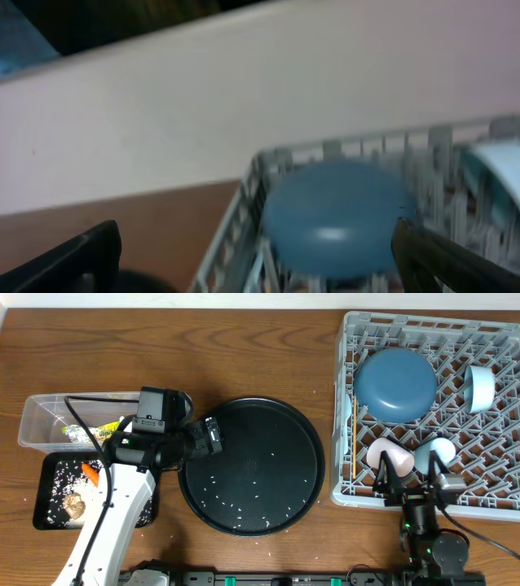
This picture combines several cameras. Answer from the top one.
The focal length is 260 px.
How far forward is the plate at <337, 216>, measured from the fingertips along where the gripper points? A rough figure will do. 150 mm ahead.
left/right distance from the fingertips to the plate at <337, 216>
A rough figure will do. It comes to 83 mm right.
